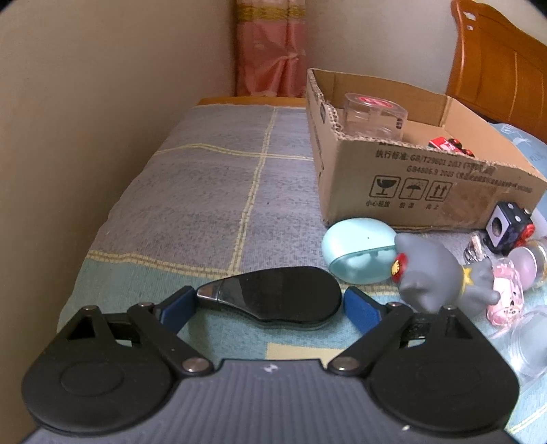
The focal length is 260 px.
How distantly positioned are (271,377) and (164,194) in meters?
0.195

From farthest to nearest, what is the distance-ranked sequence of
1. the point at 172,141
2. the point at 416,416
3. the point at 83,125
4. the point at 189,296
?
the point at 172,141
the point at 83,125
the point at 189,296
the point at 416,416

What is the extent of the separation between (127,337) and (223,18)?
792 millimetres

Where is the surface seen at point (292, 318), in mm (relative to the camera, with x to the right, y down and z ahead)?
(12, 48, 132)

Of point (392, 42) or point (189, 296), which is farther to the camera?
point (392, 42)

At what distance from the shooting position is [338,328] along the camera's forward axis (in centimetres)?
13.9

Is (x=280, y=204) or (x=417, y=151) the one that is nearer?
(x=417, y=151)

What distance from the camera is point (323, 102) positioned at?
0.180 metres

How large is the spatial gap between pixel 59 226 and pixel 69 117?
113mm

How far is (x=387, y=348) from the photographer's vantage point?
6.7 centimetres

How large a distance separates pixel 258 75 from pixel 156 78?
50.4cm

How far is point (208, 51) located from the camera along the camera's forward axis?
0.502 m

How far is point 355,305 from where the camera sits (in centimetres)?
12.5

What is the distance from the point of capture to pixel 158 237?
0.180m

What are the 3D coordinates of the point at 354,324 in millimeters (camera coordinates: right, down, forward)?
(45, 52, 127)

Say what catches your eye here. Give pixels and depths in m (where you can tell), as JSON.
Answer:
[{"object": "open cardboard box", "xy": [410, 191], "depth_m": 0.160}, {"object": "teal egg-shaped case", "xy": [356, 253], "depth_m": 0.151}, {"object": "glossy black flat case", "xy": [284, 297], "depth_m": 0.138}, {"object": "clear round container", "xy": [374, 116]}]

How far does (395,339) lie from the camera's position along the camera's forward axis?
0.238 ft

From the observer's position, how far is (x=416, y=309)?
4.60 inches
